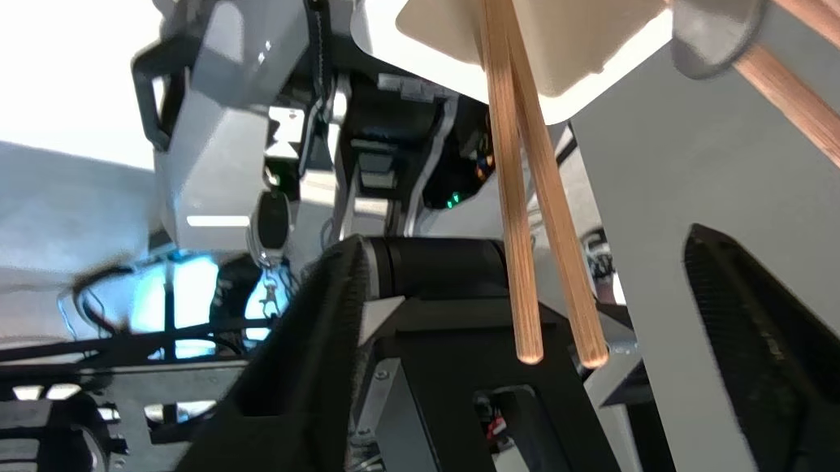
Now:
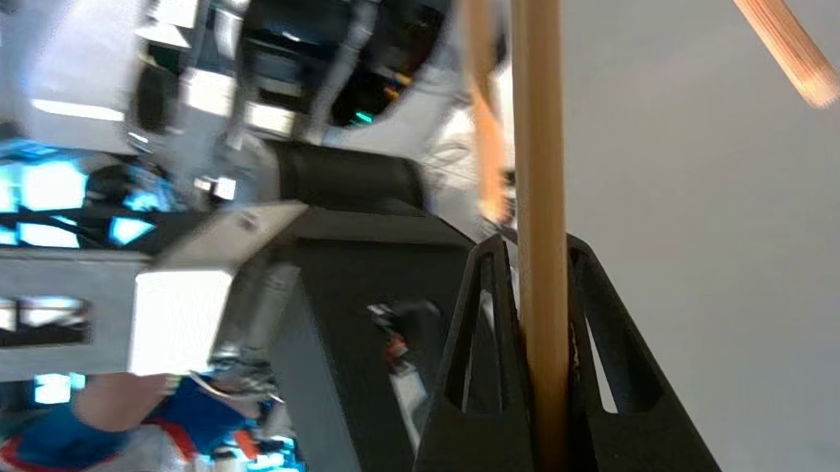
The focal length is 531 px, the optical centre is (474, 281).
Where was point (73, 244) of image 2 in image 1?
[212, 352]
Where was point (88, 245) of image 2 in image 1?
[223, 352]
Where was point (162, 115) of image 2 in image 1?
[280, 233]
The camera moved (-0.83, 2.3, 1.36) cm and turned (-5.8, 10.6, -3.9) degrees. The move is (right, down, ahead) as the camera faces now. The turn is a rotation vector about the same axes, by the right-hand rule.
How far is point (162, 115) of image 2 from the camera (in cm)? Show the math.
Match in image 1: (280, 233)
Lens distortion: small
With the camera's turn undone = (280, 233) rotated by (5.8, -10.6, 3.9) degrees = (161, 153)
Parallax in y = 153 - 115 = 38 px
Pixels from centre = 153 - 281 = -128 px
Depth = (focal length × move down - pixels from centre × move ahead) / parallax = (531 × 2.3 - (-128) × 1.36) / 38 = (1221.3 - (-174.08)) / 38 = 1395.38 / 38 = 36.7 cm
